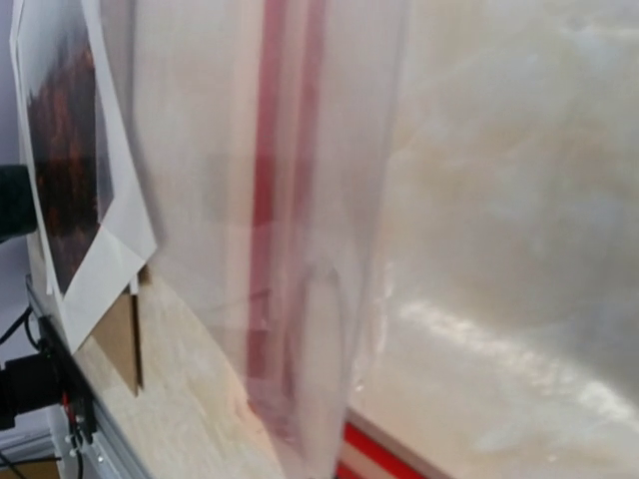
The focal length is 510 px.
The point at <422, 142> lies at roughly 130 millimeters from the camera.
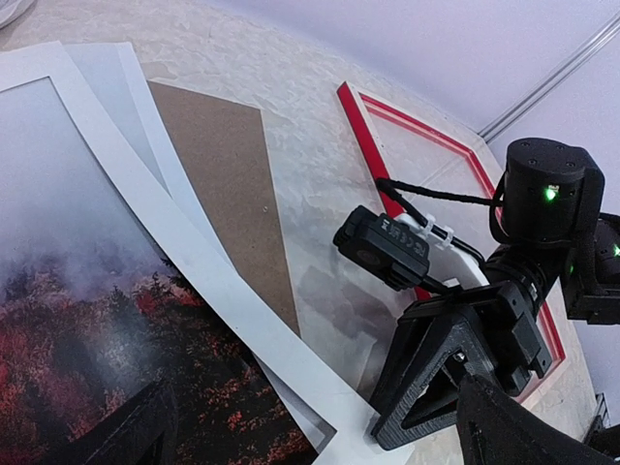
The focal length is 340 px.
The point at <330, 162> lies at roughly 329 millimeters from the camera.
